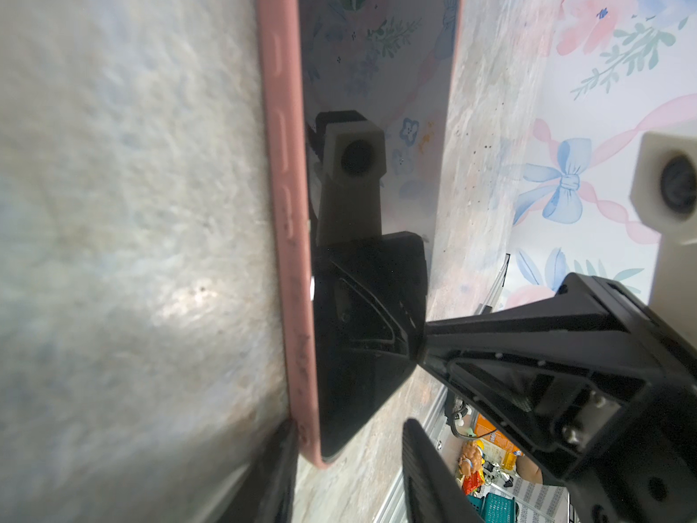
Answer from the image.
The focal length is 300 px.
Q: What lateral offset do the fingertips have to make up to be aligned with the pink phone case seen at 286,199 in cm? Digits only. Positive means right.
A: -1.4
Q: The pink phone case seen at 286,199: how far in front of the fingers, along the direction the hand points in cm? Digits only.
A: 0.6
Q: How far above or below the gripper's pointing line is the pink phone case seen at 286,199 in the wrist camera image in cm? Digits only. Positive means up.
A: +6.9
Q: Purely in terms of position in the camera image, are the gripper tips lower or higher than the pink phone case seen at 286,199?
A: lower
